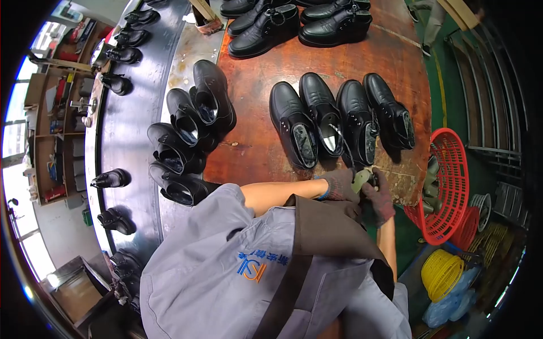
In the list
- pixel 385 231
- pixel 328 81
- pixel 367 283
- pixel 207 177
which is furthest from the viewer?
pixel 207 177

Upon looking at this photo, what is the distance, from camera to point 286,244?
0.712 feet

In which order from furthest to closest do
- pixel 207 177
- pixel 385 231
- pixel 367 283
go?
pixel 207 177
pixel 385 231
pixel 367 283

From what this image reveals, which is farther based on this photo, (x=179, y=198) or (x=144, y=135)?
(x=144, y=135)

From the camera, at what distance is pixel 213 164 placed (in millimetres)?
606

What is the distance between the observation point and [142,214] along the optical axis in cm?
73.4

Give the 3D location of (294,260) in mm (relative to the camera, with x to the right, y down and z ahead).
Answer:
(26, 95, 170)

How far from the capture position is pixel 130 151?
2.262ft

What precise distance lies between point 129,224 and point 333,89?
1243mm

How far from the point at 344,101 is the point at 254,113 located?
11.89 inches

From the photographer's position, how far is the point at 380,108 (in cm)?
45.4

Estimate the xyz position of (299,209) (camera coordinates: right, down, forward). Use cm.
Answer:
(4.5, 5.7, 26.2)

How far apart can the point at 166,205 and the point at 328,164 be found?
0.674 m

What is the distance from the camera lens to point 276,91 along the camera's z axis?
505 mm

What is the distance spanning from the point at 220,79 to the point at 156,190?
0.580 m

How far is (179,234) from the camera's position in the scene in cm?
19.5

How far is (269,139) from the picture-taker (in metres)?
0.571

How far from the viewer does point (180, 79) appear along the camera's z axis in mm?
574

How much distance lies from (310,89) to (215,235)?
1.576ft

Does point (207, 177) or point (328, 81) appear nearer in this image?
point (328, 81)

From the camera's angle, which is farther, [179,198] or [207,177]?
[207,177]

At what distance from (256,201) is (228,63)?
0.522 metres

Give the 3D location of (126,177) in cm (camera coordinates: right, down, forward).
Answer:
(-78.4, 2.8, 71.0)
